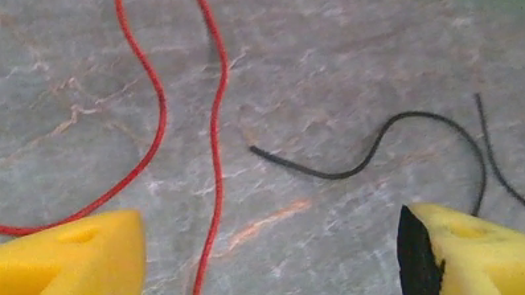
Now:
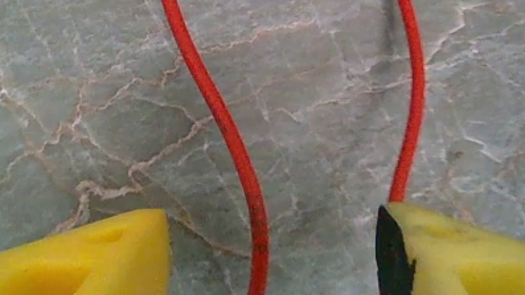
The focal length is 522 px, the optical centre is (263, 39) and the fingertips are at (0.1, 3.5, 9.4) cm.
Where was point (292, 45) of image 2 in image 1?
[169, 56]
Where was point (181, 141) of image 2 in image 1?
[119, 92]
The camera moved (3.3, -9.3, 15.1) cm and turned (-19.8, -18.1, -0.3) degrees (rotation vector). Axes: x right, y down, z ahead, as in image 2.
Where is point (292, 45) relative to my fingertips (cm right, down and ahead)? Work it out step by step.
Match in image 1: (169, 56)
Lens distortion: small
With the camera's turn undone = (169, 56) rotated by (19.8, 18.1, 0.3) degrees = (337, -131)
Disparity in y = -131 − 45 = -176 px
Pixels from centre = -131 − 39 = -170 px
Depth = (focal length × move down − pixels from centre × move ahead) ÷ disparity = (522 × (-9.3) − (-170) × 15.1) ÷ (-176) = (-4854.6 − (-2567)) ÷ (-176) = -2287.6 ÷ (-176) = 13.0 cm
Right of the camera = (x − centre x) × depth ÷ focal length = (292 − 263) × 13.0 ÷ 522 = 0.7 cm
Down from the camera = (y − centre y) × depth ÷ focal length = (45 − 39) × 13.0 ÷ 522 = 0.1 cm
Offset = (right, down, depth) − fingertips = (0.7, 0.1, 13.0) − (0.1, 3.5, 9.4) = (0.6, -3.4, 3.6) cm
Between the fingers? no
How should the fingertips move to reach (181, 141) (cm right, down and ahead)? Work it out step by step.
Match in image 1: (119, 92)
Lens distortion: small
With the camera's turn undone = (119, 92) rotated by (19.8, 18.1, 0.3) degrees = (288, -92)
Disparity in y = -92 − 141 = -233 px
Pixels from centre = -92 − 39 = -131 px
Depth = (focal length × move down − pixels from centre × move ahead) ÷ disparity = (522 × (-9.3) − (-131) × 15.1) ÷ (-233) = (-4854.6 − (-1978.1)) ÷ (-233) = -2876.5 ÷ (-233) = 12.3 cm
Right of the camera = (x − centre x) × depth ÷ focal length = (181 − 263) × 12.3 ÷ 522 = -1.9 cm
Down from the camera = (y − centre y) × depth ÷ focal length = (141 − 39) × 12.3 ÷ 522 = 2.4 cm
Offset = (right, down, depth) − fingertips = (-1.9, 2.4, 12.3) − (0.1, 3.5, 9.4) = (-2.0, -1.1, 2.9) cm
Between the fingers? no
